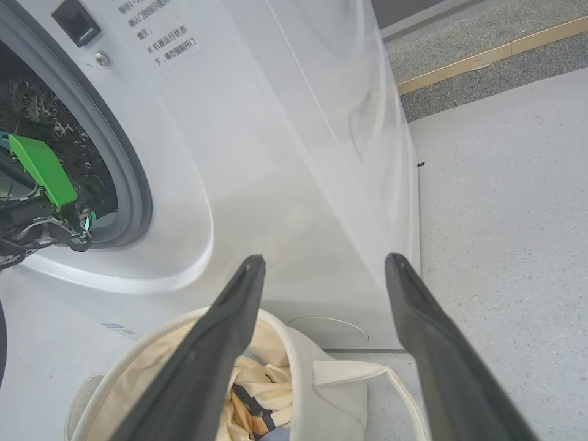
The white front-loading washing machine @ (x=277, y=160) is how far from the camera? Reply in plain English.
=> Its depth is about 201 mm.
If I'm looking through this camera, how far away is the point at (x=60, y=253)? Reply in plain English.
=> 452 mm, roughly.
Find the distance between the point at (x=62, y=329) and the camera. Reply in plain English.
=> I'd estimate 1039 mm.
Depth reading at the point at (x=479, y=213)? Reply in plain English.
=> Looks like 513 mm.
The point at (x=15, y=26) — depth? Reply in plain English.
=> 194 mm.
Can you tell how far the point at (x=147, y=76) is from the camera? Reply in plain English.
=> It's roughly 177 mm from the lens.
Depth to the point at (x=268, y=157), please. Reply in plain English.
=> Close to 201 mm.
